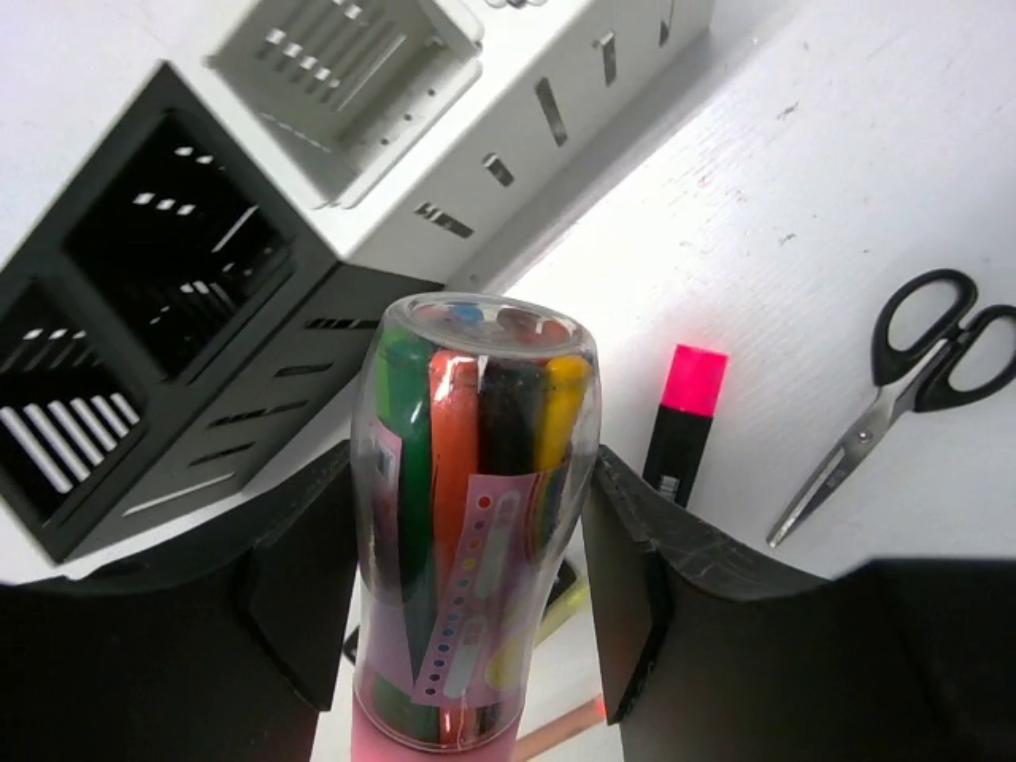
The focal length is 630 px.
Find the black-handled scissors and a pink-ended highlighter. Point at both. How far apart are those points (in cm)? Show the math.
Black-handled scissors: at (912, 377), depth ≈ 29.8 cm
Pink-ended highlighter: at (686, 411), depth ≈ 31.2 cm
Offset in the image plane ≈ 10.7 cm
Depth offset = 31.2 − 29.8 = 1.4 cm
Distance = √(offset in the image plane² + depth offset²) = √(10.7² + 1.4²) = 10.8 cm
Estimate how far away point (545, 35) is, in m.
0.20
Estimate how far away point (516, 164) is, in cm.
27.5
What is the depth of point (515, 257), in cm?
34.1
